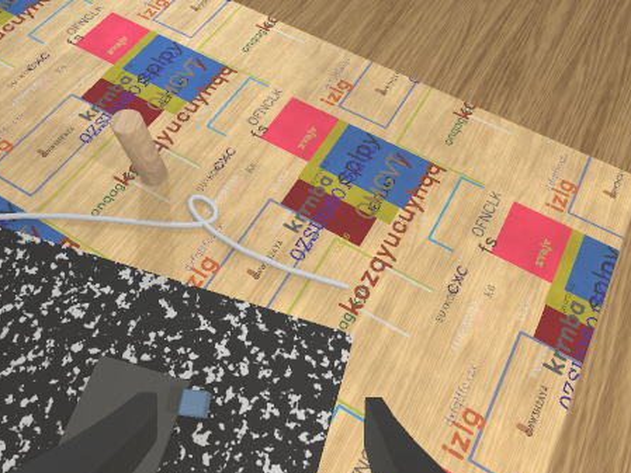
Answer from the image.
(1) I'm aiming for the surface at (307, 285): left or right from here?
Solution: From what I can see, right.
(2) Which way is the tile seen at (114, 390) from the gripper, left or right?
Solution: Confirmed: left.
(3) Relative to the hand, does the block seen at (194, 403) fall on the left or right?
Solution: Left, that's it.
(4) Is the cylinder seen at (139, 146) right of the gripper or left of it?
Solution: Easy: left.
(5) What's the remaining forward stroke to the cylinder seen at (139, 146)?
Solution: About 26 cm along the axis.
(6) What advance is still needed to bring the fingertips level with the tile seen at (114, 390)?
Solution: The tile seen at (114, 390): 21 cm.
